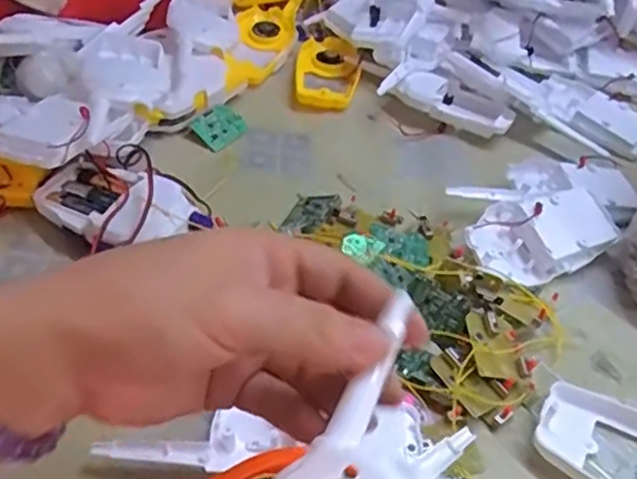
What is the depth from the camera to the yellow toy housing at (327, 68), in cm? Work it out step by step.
Edge pixels: (329, 36), (329, 110)
True size parallel to the image plane: about 7.0 cm
Size in pixels = 110 - 36 = 74 px
Focal length: about 650 px
Depth = focal length * true size / size in pixels = 650 * 7.0 / 74 = 61.5 cm
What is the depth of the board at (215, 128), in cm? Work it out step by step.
Edge pixels: (201, 141), (238, 113)
True size parallel to the image plane: about 3.9 cm
Size in pixels = sqrt((238 - 201)^2 + (141 - 113)^2) = 46 px
Depth = focal length * true size / size in pixels = 650 * 3.9 / 46 = 55.1 cm
